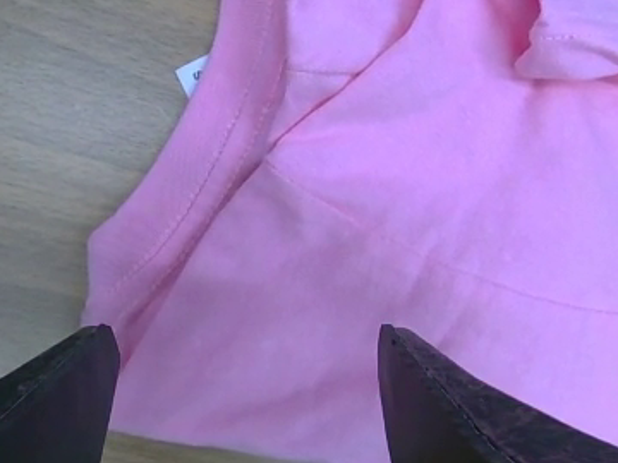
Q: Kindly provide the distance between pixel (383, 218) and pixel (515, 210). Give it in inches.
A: 1.8 inches.
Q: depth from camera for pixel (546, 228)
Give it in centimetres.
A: 22.6 centimetres.
